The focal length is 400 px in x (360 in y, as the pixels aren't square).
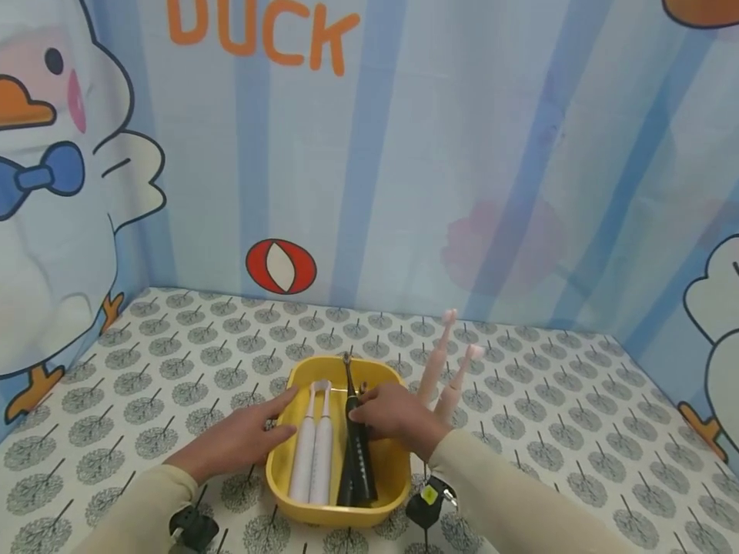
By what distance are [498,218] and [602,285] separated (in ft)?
0.91

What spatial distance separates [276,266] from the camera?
2.576 feet

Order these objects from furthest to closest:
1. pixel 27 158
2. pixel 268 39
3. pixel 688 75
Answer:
pixel 688 75 > pixel 268 39 > pixel 27 158

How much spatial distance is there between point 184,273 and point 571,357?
31.41 inches

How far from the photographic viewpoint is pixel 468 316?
856mm

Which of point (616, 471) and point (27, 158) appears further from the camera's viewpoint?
point (616, 471)

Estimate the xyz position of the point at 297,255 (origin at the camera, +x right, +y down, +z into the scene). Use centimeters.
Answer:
(-14.1, -4.5, 77.1)

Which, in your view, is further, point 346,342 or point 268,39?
point 346,342

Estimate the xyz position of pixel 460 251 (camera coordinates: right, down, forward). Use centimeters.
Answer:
(17.5, -5.4, 77.1)

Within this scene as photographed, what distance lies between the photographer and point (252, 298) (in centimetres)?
81.9

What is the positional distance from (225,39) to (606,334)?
93.7cm

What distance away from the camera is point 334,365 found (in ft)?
2.06

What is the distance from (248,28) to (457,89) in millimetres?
318

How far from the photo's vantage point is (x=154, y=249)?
76.5cm

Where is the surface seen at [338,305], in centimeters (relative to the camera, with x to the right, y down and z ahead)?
(-6.5, 6.7, 83.0)

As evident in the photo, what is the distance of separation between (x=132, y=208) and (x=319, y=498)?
60.0cm

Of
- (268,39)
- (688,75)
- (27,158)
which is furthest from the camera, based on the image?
(688,75)

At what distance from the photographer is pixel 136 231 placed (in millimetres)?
726

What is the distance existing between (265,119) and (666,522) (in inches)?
32.80

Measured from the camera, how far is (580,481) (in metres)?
0.55

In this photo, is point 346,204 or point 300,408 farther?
point 346,204

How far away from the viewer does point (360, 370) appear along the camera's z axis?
0.64 meters

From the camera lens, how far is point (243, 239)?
2.490ft
